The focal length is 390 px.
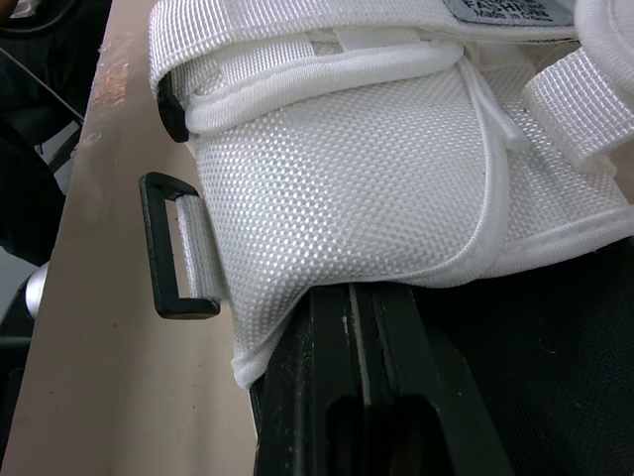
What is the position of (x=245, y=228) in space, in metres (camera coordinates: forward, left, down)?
(0.082, 0.016, -0.003)

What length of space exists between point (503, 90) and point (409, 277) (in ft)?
0.213

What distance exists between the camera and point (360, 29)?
0.091 metres

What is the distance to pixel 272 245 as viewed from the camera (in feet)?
0.249

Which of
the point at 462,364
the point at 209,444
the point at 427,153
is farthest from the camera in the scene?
the point at 209,444

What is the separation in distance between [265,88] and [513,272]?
0.070 meters

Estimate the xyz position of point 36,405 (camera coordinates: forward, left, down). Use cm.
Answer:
(13.2, 9.9, 5.6)

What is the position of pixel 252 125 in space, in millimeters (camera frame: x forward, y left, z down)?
(89, 16, -26)

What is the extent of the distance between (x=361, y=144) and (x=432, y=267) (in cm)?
3.0

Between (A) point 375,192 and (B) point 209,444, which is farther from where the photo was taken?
(B) point 209,444

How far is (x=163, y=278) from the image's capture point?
0.082 metres

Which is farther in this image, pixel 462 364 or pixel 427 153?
pixel 427 153

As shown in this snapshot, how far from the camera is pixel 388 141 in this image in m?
0.084

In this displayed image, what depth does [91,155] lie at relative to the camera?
7.90 inches

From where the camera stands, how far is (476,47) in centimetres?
10.1

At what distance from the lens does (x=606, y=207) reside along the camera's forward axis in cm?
9.3

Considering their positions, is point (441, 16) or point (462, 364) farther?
point (441, 16)

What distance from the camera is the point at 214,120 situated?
91 millimetres

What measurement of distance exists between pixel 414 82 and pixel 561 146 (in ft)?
0.132

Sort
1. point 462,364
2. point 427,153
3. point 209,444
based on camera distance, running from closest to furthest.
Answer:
point 462,364 → point 427,153 → point 209,444

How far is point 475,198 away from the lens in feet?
0.275

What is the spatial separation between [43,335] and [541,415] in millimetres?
168
